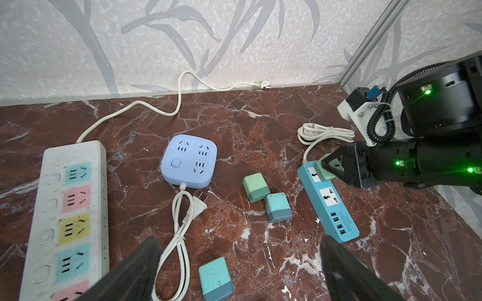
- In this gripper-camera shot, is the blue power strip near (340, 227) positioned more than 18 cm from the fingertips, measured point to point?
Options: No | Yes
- Yes
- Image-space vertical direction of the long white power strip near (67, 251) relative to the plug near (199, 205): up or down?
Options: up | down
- down
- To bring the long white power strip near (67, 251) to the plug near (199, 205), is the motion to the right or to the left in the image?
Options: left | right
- right
